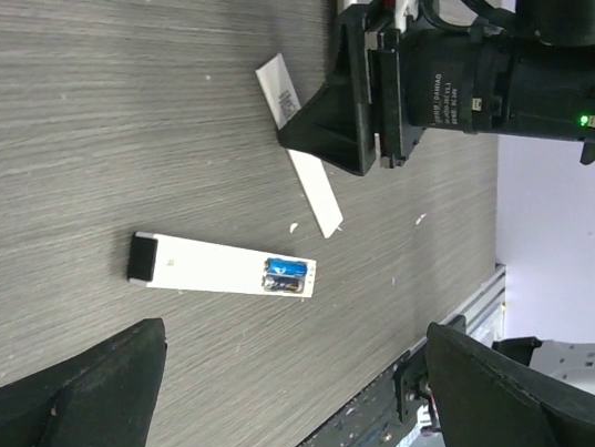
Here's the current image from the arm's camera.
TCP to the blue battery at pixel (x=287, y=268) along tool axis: 14.3 centimetres.
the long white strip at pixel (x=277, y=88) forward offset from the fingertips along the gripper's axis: 24.5 centimetres.
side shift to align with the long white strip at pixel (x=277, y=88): Left: 1.4 centimetres.
